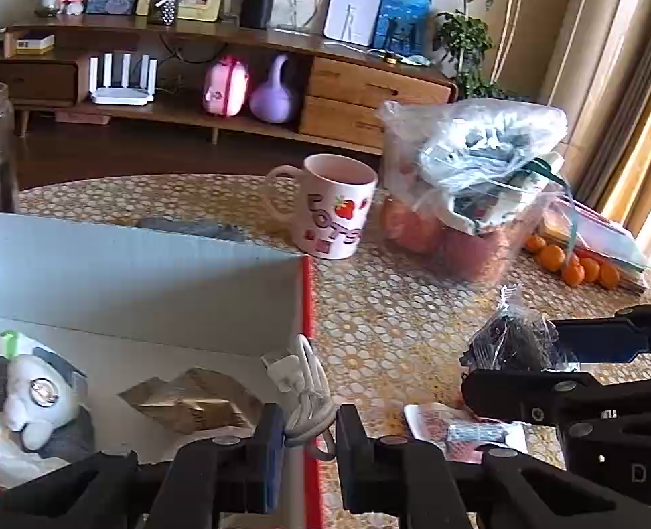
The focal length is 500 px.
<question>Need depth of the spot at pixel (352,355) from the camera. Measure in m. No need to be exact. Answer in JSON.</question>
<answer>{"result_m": 0.44}</answer>
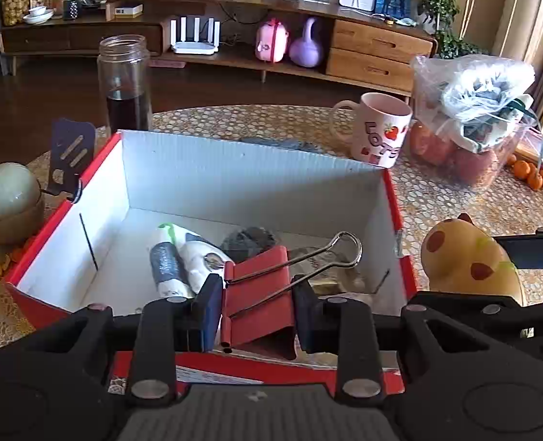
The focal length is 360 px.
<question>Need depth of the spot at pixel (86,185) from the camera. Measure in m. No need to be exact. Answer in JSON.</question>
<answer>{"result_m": 0.28}</answer>
